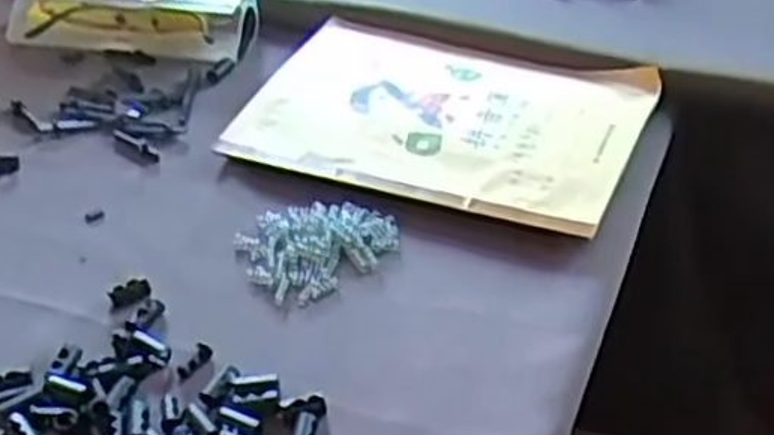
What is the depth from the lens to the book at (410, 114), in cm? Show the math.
Edges: (268, 79), (631, 156)
Real size parallel to the image plane ≈ 20.3 cm
Size in pixels = √((631 - 268)² + (156 - 79)²) = 371 px
Focal length ≈ 1010 px
Distance = focal length × real size / size in pixels = 1010 × 20.3 / 371 = 55.3 cm
